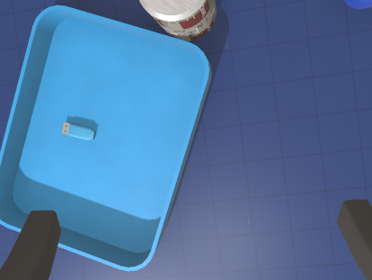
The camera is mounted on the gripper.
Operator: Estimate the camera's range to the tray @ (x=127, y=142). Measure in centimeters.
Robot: 47.9
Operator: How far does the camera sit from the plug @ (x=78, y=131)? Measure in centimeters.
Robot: 47.5
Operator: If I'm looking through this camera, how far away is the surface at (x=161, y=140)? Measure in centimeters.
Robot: 47.3
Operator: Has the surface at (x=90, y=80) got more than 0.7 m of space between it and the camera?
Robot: No
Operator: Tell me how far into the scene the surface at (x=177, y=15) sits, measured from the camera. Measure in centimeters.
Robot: 34.0
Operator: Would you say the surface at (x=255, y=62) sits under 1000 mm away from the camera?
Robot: Yes
